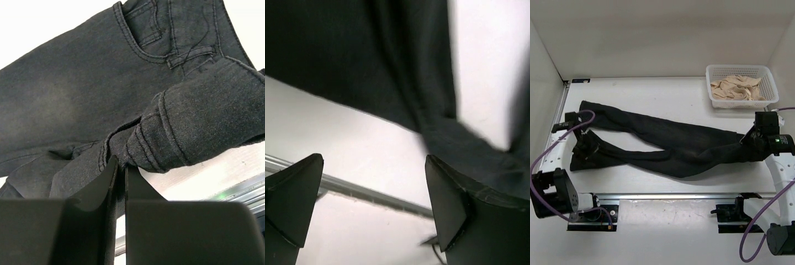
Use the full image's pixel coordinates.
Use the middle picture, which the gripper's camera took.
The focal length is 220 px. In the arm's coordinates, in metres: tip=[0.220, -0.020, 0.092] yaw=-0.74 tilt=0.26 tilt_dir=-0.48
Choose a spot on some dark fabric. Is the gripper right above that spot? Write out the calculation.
Dark fabric: at (346, 55)
Spot straight below the gripper: (352, 86)
Error right in the picture ~ -0.002 m
Error up in the picture ~ 0.031 m
Picture right, in the arm's axes = (cos(yaw), sin(yaw)) = (cos(-0.74), sin(-0.74)) = (0.738, -0.674)
Picture up, in the arm's axes = (-sin(yaw), cos(yaw)) = (0.674, 0.738)
Move = error right * picture right + error up * picture up = -0.002 * (0.738, -0.674) + 0.031 * (0.674, 0.738) = (0.019, 0.024) m
New position = tip + move = (0.220, -0.020) + (0.019, 0.024) = (0.239, 0.004) m
Length of the move = sqrt(0.019**2 + 0.024**2) = 0.031 m
Lined up (within 0.02 m)? 0.031 >= 0.02, so no
